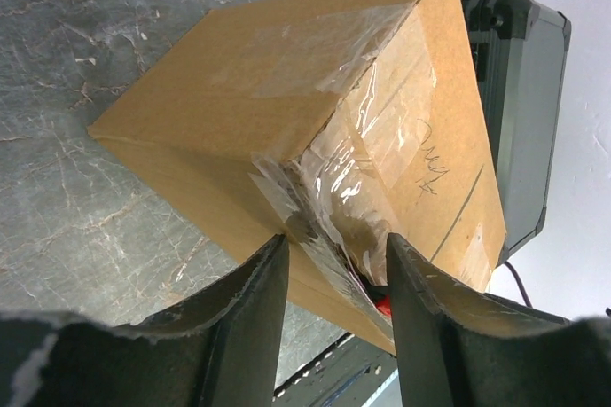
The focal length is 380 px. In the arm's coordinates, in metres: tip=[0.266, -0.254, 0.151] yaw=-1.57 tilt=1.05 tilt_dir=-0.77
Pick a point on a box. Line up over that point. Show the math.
Box: pixel (297, 127)
Spot straight below the gripper: (336, 243)
Gap right in the picture ≈ -0.030 m
Gap up in the picture ≈ 0.045 m
Picture right, in the arm's axes = (cos(yaw), sin(yaw)) = (cos(-1.57), sin(-1.57)) = (0.001, -1.000)
Picture up, in the arm's axes = (-sin(yaw), cos(yaw)) = (1.000, 0.001)
Move = gap right × picture right + gap up × picture up = -0.030 × (0.001, -1.000) + 0.045 × (1.000, 0.001) = (0.045, 0.030) m
New position = tip + move = (0.266, -0.254) + (0.045, 0.030) = (0.311, -0.224) m
Distance to move = √(0.045² + 0.030²) = 0.054 m
Already lined up (within 0.02 m)? 0.054 ≥ 0.02, so no
